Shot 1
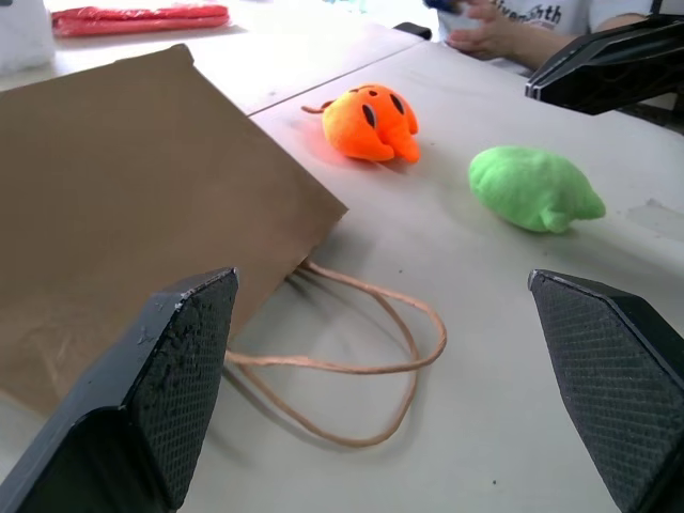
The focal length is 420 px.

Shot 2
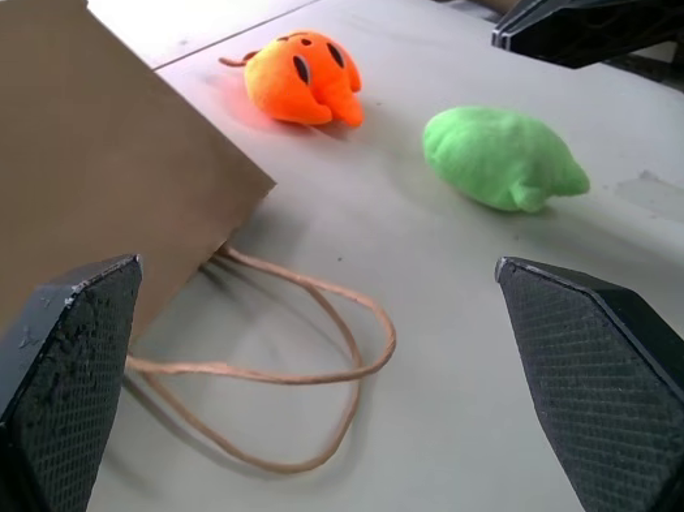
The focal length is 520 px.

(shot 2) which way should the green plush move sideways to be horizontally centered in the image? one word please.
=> Left
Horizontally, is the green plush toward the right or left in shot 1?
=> Right
